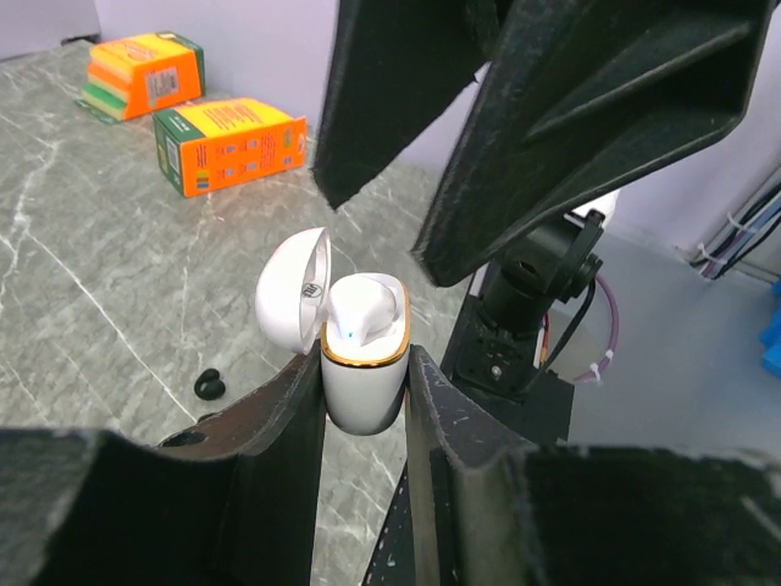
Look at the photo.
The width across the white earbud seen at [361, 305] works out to 1.6 cm.
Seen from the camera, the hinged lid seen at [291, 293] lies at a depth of 11.6 cm.
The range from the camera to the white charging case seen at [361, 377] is 11.3 cm.
